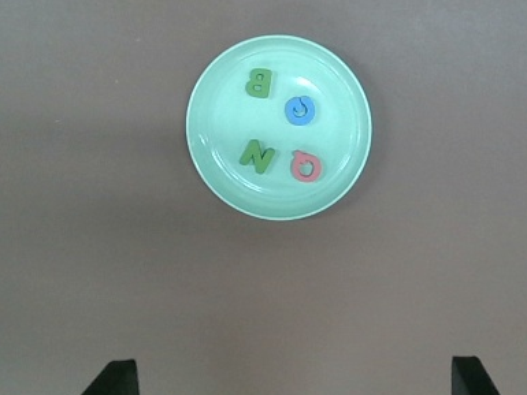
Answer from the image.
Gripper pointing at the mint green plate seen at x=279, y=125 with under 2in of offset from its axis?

No

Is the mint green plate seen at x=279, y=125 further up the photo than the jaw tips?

Yes.

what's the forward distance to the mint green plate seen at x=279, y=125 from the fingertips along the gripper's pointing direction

It's 0.432m.

